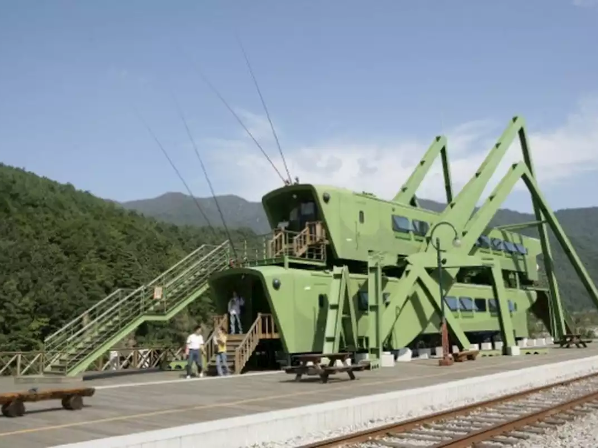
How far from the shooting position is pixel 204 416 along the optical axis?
1132 centimetres

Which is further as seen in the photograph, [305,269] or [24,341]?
[24,341]

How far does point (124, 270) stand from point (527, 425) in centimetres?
6579

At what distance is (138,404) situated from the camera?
1323 cm

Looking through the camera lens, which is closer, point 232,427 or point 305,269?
point 232,427

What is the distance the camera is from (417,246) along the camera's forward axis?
1163 inches

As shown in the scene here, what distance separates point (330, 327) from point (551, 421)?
35.1 feet

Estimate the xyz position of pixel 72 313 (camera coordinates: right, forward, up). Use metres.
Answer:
(-21.89, 59.86, -8.71)

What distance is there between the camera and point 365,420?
11.8 metres

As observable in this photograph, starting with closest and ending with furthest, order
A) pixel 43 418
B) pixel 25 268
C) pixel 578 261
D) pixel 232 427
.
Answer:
pixel 232 427 < pixel 43 418 < pixel 578 261 < pixel 25 268

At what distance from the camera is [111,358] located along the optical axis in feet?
89.8

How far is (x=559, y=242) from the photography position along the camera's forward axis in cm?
3846

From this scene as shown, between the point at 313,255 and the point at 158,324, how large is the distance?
42802 mm

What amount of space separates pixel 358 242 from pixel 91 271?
168 feet

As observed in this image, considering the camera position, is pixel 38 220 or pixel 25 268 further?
pixel 38 220

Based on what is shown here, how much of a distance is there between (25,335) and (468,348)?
39.8 meters

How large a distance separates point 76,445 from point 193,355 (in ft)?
40.2

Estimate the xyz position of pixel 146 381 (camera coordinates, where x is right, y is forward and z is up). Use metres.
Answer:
(-4.73, 19.25, -4.91)

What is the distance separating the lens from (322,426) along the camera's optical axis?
10966 mm

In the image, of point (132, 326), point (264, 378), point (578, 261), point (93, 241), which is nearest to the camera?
point (264, 378)

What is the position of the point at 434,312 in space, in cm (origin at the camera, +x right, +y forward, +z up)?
(628, 2860, -413)

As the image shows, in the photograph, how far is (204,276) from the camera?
26119 millimetres

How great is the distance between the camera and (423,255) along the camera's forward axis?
86.0 ft
